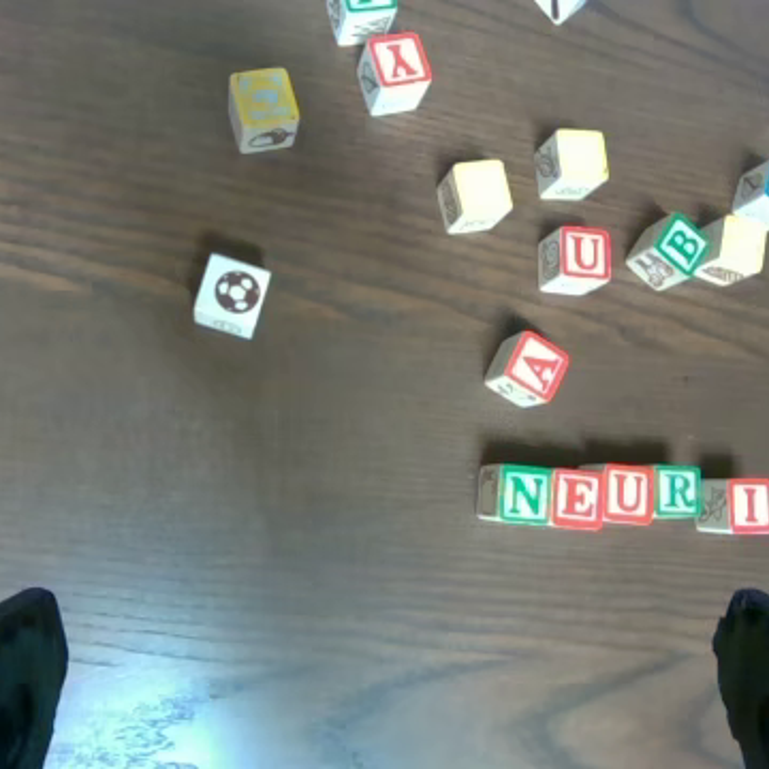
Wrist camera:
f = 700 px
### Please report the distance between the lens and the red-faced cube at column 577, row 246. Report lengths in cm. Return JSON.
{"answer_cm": 38.7}

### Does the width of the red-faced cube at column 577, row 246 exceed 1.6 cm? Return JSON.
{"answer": true}

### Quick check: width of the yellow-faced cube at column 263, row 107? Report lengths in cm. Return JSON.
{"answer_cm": 3.4}

